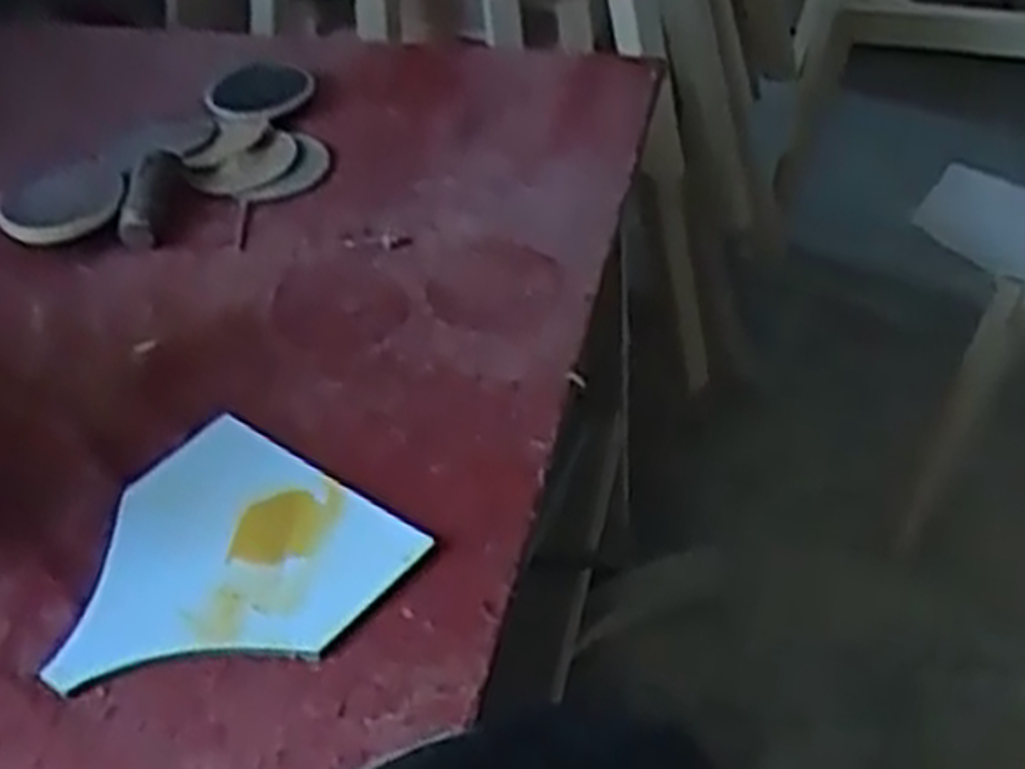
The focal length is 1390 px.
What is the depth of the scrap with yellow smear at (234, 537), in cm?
79.9
